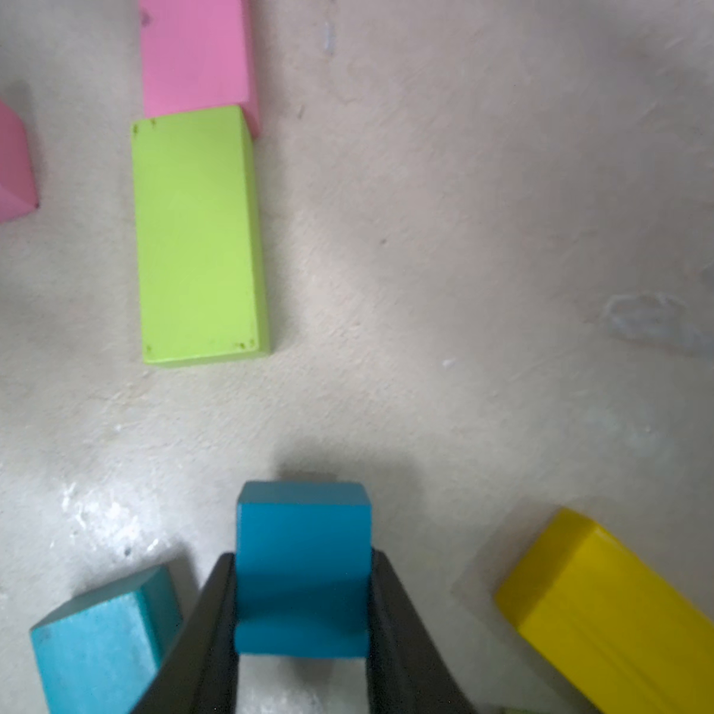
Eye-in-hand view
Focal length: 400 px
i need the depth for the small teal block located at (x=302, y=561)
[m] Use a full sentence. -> In camera coordinates, the small teal block located at (x=302, y=561) has a depth of 0.09 m.
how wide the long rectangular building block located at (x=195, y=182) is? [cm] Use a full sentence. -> The long rectangular building block located at (x=195, y=182) measures 3 cm across.
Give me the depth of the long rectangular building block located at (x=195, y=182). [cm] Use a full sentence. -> Along the camera's viewing axis, the long rectangular building block located at (x=195, y=182) is 10 cm out.
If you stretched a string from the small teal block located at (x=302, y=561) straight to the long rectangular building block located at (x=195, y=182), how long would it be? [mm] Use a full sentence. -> The estimated distance from the long rectangular building block located at (x=195, y=182) to the small teal block located at (x=302, y=561) is 88 mm.
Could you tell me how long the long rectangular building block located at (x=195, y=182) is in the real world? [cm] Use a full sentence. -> Measured along its longest side, the long rectangular building block located at (x=195, y=182) is about 6 cm.
